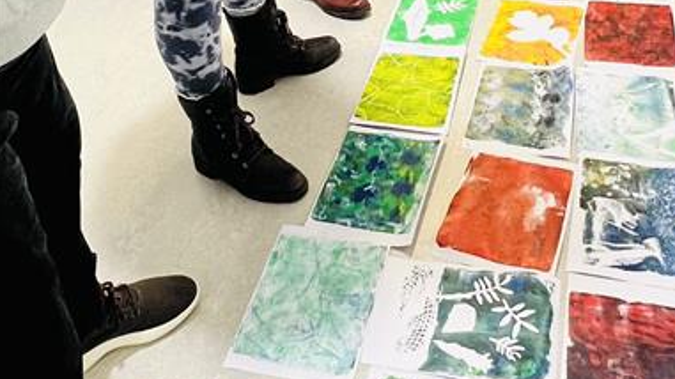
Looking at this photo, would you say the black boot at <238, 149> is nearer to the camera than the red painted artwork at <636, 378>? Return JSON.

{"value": false}

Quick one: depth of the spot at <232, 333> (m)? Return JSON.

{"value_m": 1.68}

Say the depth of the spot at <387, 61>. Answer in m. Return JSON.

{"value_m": 2.26}

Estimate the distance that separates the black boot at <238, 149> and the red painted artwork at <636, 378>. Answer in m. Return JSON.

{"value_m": 0.83}

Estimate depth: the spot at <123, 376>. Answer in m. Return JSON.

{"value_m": 1.62}

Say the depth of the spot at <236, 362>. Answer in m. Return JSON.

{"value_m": 1.63}

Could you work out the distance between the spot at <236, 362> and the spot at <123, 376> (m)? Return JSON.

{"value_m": 0.18}

